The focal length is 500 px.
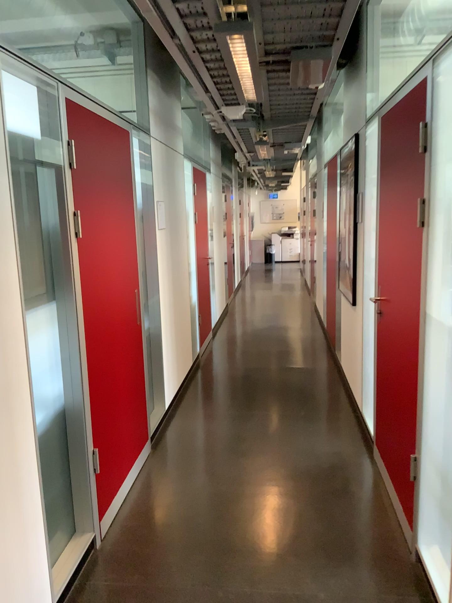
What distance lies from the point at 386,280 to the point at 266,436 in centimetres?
153

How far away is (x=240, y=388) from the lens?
15.2 ft

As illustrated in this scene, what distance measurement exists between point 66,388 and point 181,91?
10.3 ft

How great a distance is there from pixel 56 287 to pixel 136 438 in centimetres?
128

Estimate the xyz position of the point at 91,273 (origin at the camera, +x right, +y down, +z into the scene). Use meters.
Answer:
(-0.66, -0.11, 2.48)

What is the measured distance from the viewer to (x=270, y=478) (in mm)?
3020

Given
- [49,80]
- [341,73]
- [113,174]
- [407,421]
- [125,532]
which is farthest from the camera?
[341,73]

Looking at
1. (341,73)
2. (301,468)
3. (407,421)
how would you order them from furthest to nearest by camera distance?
(341,73), (301,468), (407,421)

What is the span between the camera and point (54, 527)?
84.7 inches

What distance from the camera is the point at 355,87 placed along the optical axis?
155 inches

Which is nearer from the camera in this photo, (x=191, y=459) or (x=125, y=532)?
(x=125, y=532)

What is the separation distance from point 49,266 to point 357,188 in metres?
2.37

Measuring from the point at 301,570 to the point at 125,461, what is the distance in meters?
1.18

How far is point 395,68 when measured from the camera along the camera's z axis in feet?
11.6

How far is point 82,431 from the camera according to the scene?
2324 millimetres

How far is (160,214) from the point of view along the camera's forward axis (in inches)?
152

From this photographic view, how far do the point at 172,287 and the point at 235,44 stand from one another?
2.35 meters

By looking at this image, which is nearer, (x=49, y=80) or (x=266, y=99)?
(x=49, y=80)

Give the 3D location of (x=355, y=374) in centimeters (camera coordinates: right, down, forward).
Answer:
(107, 65, 409)

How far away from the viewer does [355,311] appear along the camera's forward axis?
3928 millimetres

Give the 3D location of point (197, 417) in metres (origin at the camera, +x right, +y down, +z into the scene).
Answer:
(-0.22, 0.98, 4.02)

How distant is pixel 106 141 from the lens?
2.66 meters

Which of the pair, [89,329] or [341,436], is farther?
[341,436]
